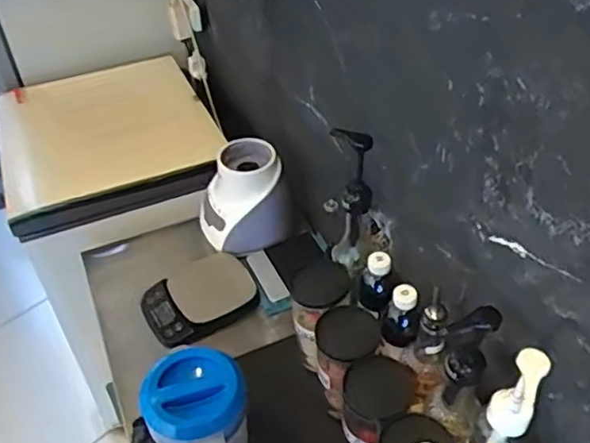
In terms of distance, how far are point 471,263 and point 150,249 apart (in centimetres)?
75.0

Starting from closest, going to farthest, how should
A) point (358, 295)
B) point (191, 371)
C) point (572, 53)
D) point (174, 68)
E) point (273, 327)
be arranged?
point (572, 53) → point (191, 371) → point (358, 295) → point (273, 327) → point (174, 68)

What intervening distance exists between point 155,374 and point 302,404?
259 mm

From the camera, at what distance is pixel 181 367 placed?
759 mm

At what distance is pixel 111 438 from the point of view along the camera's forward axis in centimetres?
169.3

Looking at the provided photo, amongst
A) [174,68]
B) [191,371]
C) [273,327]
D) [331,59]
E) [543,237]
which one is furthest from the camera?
[174,68]

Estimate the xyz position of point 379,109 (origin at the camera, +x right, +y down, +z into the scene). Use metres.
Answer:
(0.183, -0.242, 1.313)

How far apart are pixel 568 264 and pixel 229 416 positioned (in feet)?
1.397

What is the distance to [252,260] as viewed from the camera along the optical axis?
47.10 inches

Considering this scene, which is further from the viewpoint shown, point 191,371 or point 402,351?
point 402,351

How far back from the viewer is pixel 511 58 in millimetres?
552

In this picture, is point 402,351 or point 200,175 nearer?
point 402,351

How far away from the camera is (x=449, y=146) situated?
0.690 m

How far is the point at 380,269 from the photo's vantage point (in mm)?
876

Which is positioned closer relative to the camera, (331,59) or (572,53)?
(572,53)

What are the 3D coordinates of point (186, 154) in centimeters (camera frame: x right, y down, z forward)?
(-27.6, -17.1, 154.6)

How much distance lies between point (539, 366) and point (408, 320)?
0.840 feet

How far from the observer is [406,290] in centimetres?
83.2

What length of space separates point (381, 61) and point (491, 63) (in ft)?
1.972

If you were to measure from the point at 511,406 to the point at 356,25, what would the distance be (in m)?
0.725

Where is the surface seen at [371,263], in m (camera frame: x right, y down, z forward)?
(0.112, 0.062, 0.884)

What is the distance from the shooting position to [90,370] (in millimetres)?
1575

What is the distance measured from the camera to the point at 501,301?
0.716 m
